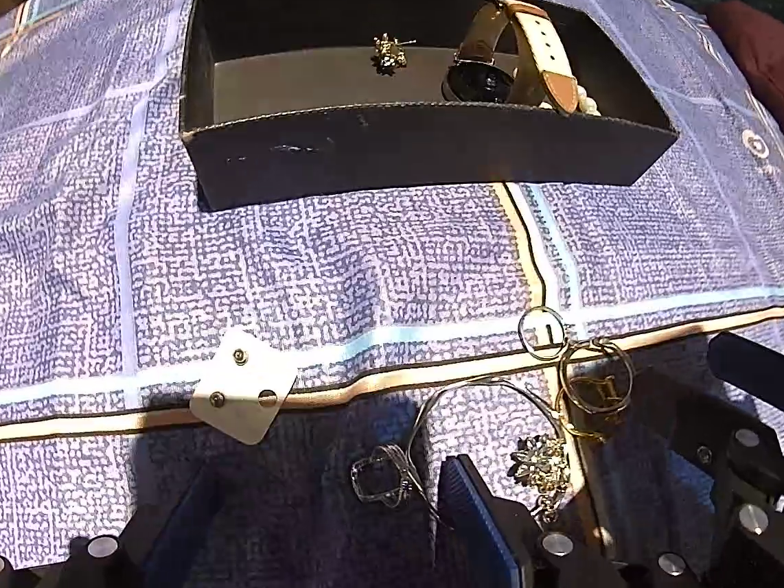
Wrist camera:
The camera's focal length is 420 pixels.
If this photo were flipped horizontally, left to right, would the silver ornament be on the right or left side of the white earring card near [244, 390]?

left

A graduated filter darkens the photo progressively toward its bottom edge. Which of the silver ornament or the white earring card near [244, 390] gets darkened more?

the silver ornament

